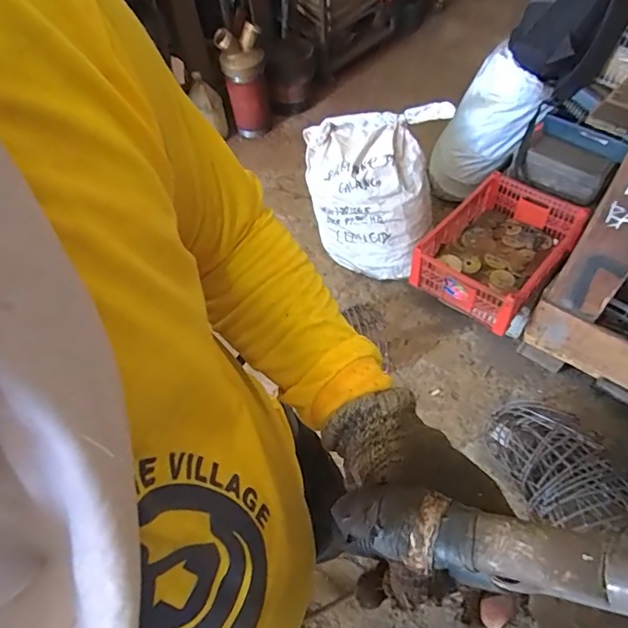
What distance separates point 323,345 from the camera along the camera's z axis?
344 mm

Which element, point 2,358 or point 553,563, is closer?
point 2,358

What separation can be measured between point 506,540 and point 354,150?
1430 millimetres

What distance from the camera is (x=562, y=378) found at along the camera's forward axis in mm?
1410

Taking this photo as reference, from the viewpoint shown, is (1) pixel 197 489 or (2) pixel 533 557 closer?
(2) pixel 533 557

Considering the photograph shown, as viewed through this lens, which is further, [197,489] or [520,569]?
[197,489]

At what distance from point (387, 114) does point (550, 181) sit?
0.529 m

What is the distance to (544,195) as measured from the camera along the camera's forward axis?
1.446 meters

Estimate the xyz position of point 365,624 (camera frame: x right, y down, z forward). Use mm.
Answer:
(118, 714, 1121)

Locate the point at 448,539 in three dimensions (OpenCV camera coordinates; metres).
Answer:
(0.060, 0.101, 0.219)

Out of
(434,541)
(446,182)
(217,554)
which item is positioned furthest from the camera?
(446,182)

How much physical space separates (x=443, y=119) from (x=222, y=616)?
1.380 m

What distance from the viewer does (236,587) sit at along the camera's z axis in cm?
27.5

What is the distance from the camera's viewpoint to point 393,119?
4.664ft

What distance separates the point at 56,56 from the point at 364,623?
1258 millimetres

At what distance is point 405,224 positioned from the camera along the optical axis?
1502mm

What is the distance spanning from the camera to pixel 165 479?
254 millimetres

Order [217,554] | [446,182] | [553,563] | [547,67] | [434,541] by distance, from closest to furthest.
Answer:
[553,563]
[434,541]
[217,554]
[547,67]
[446,182]

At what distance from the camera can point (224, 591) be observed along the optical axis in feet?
0.890

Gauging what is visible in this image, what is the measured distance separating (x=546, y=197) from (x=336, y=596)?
1.229 metres

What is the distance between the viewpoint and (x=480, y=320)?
4.476ft

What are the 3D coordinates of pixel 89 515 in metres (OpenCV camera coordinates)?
(-0.078, 0.070, 0.169)

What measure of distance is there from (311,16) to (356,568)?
7.053 feet
